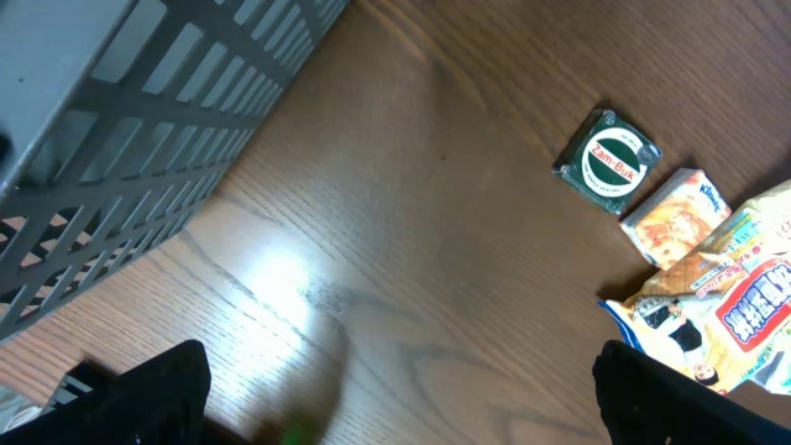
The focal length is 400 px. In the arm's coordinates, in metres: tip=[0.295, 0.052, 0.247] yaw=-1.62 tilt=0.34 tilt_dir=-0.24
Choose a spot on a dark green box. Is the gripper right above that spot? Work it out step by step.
Dark green box: pixel (606, 162)
Where the gripper would land: (377, 226)
Gap right in the picture ~ 0.186 m
Gap up in the picture ~ 0.056 m
Picture right, in the arm's axes = (cos(yaw), sin(yaw)) = (cos(-1.62), sin(-1.62)) = (-0.049, -0.999)
Picture up, in the arm's axes = (-sin(yaw), cos(yaw)) = (0.999, -0.049)
Move = gap right * picture right + gap up * picture up = 0.186 * (-0.049, -0.999) + 0.056 * (0.999, -0.049) = (0.047, -0.189) m
Goal = tip + move = (0.295, 0.052) + (0.047, -0.189) = (0.342, -0.137) m
Distance to move = sqrt(0.047**2 + (-0.189)**2) = 0.195 m
Lined up (within 0.02 m)? 0.195 >= 0.02, so no
